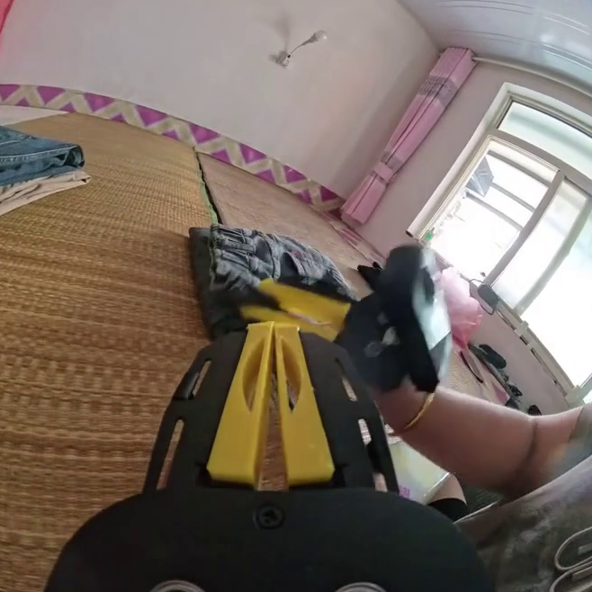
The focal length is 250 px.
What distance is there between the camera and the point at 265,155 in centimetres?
304.7

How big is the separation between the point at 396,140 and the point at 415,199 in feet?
2.838

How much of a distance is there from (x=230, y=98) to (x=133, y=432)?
3357 mm

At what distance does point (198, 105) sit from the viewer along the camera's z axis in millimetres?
2363

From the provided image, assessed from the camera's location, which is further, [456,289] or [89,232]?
[456,289]

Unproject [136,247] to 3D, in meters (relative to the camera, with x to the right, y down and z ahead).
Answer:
(-0.410, -0.133, 0.579)

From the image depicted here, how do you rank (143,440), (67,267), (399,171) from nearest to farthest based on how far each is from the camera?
(143,440)
(67,267)
(399,171)

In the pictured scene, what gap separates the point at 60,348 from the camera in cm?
28.3

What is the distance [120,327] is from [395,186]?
3.706m

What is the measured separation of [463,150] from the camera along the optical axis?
252.4 cm

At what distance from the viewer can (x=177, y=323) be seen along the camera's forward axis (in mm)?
470

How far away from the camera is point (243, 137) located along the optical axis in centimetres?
280.3

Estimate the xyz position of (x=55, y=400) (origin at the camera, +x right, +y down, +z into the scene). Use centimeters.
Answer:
(-32.1, 13.2, 22.5)

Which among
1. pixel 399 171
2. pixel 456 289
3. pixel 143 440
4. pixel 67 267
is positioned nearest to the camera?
pixel 143 440

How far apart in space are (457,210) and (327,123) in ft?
6.630

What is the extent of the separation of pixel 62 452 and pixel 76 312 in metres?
0.250

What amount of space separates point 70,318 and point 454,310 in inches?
102.11

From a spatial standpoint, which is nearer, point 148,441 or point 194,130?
point 148,441

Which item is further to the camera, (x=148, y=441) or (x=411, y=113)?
(x=411, y=113)

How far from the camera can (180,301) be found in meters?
0.523

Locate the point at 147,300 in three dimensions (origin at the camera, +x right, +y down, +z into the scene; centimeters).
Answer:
(-30.3, 0.6, 46.6)

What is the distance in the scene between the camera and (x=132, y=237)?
2.002 ft

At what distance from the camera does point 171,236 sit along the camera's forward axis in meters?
0.722
